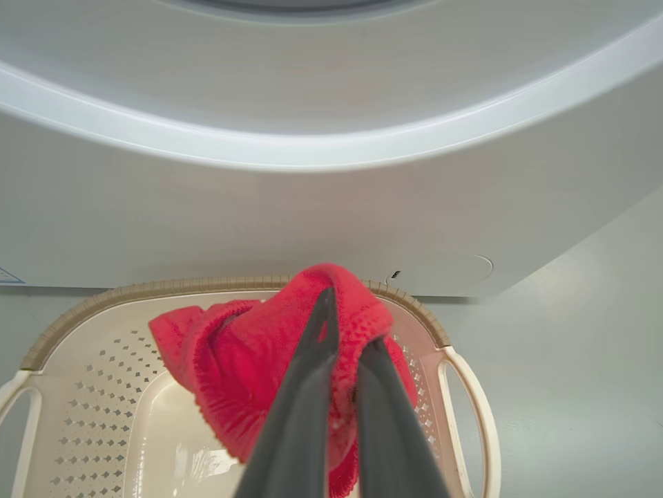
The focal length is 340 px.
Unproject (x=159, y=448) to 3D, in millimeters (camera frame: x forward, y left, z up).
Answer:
(286, 150, -174)

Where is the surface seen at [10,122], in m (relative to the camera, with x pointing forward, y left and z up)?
(0.164, 0.155, 0.061)

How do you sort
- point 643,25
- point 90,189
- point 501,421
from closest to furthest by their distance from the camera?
1. point 643,25
2. point 90,189
3. point 501,421

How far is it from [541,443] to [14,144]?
1.711 feet

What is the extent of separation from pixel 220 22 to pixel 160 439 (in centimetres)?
31.8

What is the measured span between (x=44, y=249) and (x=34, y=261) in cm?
2.5

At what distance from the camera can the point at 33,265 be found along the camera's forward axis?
278mm

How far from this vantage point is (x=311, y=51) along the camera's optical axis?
6.66 inches

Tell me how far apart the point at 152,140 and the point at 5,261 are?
0.197m

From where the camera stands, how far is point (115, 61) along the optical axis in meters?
0.164

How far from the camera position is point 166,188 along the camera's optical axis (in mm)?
211

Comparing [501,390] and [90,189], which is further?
[501,390]

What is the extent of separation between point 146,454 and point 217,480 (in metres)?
0.065

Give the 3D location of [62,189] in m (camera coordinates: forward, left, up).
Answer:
(0.207, 0.162, 0.036)

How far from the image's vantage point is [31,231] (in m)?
0.240

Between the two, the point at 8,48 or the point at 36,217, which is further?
the point at 36,217

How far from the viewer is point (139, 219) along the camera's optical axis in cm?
23.6

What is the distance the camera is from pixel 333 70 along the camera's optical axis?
0.177m

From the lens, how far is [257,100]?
0.608 ft

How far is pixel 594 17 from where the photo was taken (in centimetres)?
15.1

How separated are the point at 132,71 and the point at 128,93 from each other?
13 mm

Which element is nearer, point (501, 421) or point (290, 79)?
point (290, 79)

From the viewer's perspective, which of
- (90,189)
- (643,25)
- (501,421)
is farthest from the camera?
(501,421)
